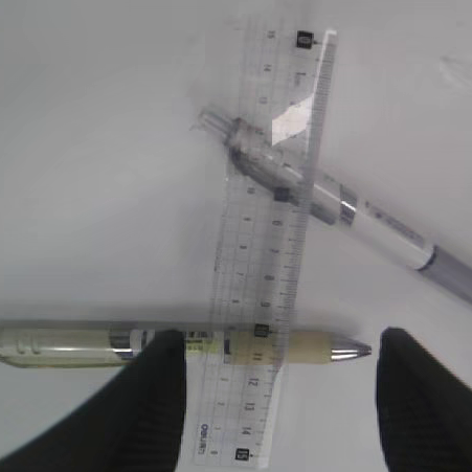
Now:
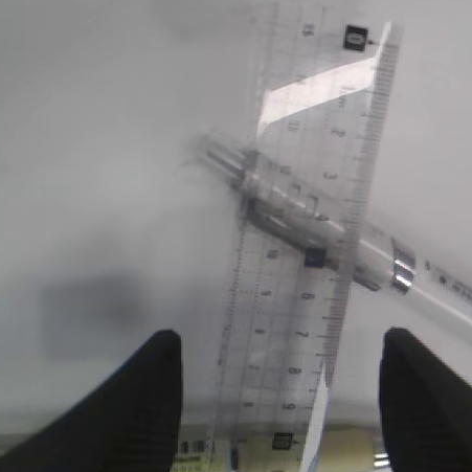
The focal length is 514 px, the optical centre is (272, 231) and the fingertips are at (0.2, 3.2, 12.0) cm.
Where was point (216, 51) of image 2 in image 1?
[210, 49]
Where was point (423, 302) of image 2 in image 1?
[364, 234]
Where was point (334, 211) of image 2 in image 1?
[294, 161]
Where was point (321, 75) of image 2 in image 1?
[281, 65]
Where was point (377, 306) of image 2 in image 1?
[331, 236]
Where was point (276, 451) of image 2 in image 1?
[257, 338]
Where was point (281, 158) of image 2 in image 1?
[255, 123]
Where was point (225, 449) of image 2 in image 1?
[220, 336]
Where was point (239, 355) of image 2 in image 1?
[229, 264]
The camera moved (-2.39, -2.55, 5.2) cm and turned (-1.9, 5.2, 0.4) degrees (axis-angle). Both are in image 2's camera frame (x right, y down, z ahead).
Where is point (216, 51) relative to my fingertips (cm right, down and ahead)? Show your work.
Same point in image 1: (210, 49)
Lens distortion: small
With the camera's turn undone = (210, 49) rotated by (1.9, -5.2, -0.4) degrees = (160, 27)
Disparity in x = 160 - 216 = -56 px
Pixels from centre = 160 - 272 = -112 px
Depth = (focal length · move right - pixels from centre · move ahead) / disparity = (514 · (-2.39) - (-112) · 5.2) / (-56) = (-1228.46 - (-582.4)) / (-56) = -646.06 / (-56) = 11.5 cm
Right of the camera = (x - centre x) · depth / focal length = (216 - 272) · 11.5 / 514 = -1.3 cm
Down from the camera = (y - centre y) · depth / focal length = (51 - 231) · 11.5 / 514 = -4.0 cm
From the fingertips = (right, down, depth) - fingertips = (-1.3, -4.0, 11.5) - (0.2, 3.2, 12.0) = (-1.5, -7.2, -0.5) cm
Between the fingers? no
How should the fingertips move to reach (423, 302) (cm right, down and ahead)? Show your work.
Same point in image 1: (364, 234)
Lens distortion: small
With the camera's turn undone = (364, 234) rotated by (1.9, -5.2, -0.4) degrees = (316, 217)
Disparity in x = 316 - 423 = -107 px
Pixels from centre = 316 - 272 = 44 px
Depth = (focal length · move right - pixels from centre · move ahead) / disparity = (514 · (-2.39) - 44 · 5.2) / (-107) = (-1228.46 - 228.8) / (-107) = -1457.26 / (-107) = 13.6 cm
Right of the camera = (x - centre x) · depth / focal length = (423 - 272) · 13.6 / 514 = 4.0 cm
Down from the camera = (y - centre y) · depth / focal length = (302 - 231) · 13.6 / 514 = 1.9 cm
From the fingertips = (right, down, depth) - fingertips = (4.0, 1.9, 13.6) - (0.2, 3.2, 12.0) = (3.8, -1.3, 1.6) cm
Between the fingers? no
